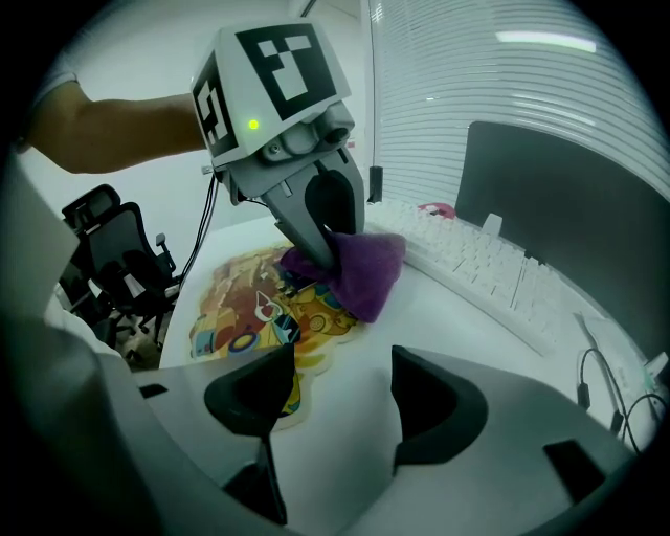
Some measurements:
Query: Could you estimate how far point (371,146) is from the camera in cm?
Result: 53.9 cm
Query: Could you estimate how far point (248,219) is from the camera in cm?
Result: 129.6 cm
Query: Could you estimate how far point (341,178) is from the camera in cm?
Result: 13.5 cm
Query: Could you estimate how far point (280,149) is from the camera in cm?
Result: 8.1 cm
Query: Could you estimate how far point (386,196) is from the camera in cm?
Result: 60.1 cm
